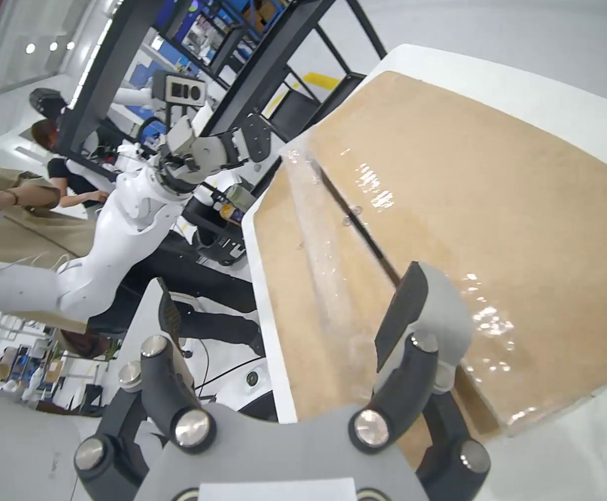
**Question:** Estimate the camera's range to the spot at (155, 399). Report lengths in mm. Digits only.
**Answer:** 62

**Question:** how far the spot at (458, 322) from the spot at (208, 410)
Report lengths in mm. Digits only.
**Answer:** 78

**Question:** What's the as-the-crow-flies distance from the spot at (130, 31) to the spot at (275, 199)? Report lengths in mm. Digits only.
**Answer:** 627

**Question:** Along the viewing direction, how far away is the spot at (337, 399)? Report lengths in mm. Digits only.
**Answer:** 155

**Question:** which one is more distant the spot at (275, 199) or the spot at (208, 410)
**Answer:** spot at (275, 199)

**Question:** Which is farther out, the spot at (458, 322) or the spot at (130, 31)?
**Answer:** spot at (130, 31)

